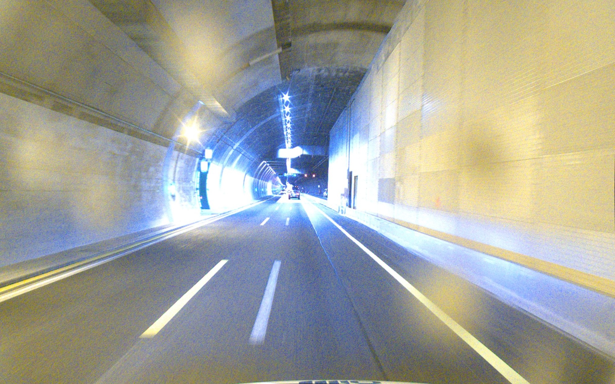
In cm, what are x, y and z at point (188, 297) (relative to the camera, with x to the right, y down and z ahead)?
(-178, 148, 739)

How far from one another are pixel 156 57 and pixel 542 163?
1059cm

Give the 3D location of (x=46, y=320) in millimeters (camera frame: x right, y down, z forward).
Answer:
(-3132, 1473, 6087)

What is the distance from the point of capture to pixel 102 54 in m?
12.0

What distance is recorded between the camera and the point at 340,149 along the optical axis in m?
46.3

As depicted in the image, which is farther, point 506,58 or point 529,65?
point 506,58

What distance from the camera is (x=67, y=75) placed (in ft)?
36.5

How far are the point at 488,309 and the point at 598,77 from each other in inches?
128

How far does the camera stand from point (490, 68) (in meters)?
10.6

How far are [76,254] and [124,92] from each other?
507cm

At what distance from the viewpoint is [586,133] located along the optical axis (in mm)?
7045

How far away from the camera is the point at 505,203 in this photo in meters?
9.65

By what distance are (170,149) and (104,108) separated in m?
7.99

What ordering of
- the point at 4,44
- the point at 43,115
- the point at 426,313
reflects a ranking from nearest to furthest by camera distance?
the point at 426,313
the point at 4,44
the point at 43,115

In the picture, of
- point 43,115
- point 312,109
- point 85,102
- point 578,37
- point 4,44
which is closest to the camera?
point 578,37

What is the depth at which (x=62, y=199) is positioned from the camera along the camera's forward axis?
479 inches

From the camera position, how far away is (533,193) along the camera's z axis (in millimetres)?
8517

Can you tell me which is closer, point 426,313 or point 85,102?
point 426,313

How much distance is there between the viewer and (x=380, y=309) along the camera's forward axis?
6.78 metres

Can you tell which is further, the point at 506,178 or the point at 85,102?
the point at 85,102

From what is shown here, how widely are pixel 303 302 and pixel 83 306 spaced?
2912 millimetres

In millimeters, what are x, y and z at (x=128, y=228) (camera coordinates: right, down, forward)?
(-5771, 1195, 16216)

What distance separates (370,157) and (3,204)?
20.1 meters
